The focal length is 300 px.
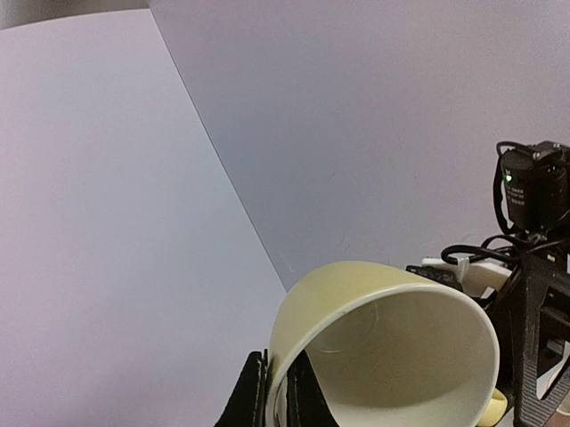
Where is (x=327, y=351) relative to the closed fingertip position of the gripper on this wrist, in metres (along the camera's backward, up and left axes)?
(-0.057, -0.025, -0.028)

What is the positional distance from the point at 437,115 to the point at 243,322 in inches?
22.87

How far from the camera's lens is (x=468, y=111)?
1.361ft

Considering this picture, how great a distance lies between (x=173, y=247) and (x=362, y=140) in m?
0.41

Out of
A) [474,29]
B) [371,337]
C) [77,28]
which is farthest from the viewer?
[77,28]

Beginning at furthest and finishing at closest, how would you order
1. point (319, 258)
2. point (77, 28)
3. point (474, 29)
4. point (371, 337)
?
1. point (319, 258)
2. point (77, 28)
3. point (474, 29)
4. point (371, 337)

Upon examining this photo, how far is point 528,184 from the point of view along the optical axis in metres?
0.17

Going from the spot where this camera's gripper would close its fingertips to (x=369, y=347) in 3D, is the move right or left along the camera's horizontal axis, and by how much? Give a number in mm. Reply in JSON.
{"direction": "right", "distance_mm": 48}

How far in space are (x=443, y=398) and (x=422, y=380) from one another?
14 millimetres

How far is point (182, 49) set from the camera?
0.61 metres

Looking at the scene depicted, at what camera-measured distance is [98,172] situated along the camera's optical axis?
1.501 feet

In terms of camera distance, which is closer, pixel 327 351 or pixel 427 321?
pixel 427 321

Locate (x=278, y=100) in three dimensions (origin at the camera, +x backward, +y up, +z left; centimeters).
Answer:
(-57.0, 21.2, -0.3)

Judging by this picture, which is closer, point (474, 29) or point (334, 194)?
point (474, 29)

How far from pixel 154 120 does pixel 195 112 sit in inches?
4.73

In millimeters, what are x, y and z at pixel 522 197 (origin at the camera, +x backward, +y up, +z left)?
(-177, 8, -185)

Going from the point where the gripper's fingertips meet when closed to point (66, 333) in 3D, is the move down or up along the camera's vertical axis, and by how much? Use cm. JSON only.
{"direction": "down", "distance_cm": 13.8}

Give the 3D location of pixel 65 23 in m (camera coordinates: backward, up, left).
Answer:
(-0.415, 0.361, 0.413)

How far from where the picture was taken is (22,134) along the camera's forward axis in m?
0.35

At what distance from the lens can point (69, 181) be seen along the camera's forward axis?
41.2 centimetres

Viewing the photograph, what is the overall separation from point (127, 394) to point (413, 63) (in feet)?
2.40

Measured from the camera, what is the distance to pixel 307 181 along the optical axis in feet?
2.04

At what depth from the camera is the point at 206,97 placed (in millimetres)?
645

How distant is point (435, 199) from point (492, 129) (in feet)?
0.55

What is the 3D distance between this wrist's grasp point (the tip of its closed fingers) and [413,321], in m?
0.06

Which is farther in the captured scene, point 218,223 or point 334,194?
point 218,223

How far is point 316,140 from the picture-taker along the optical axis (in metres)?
0.57
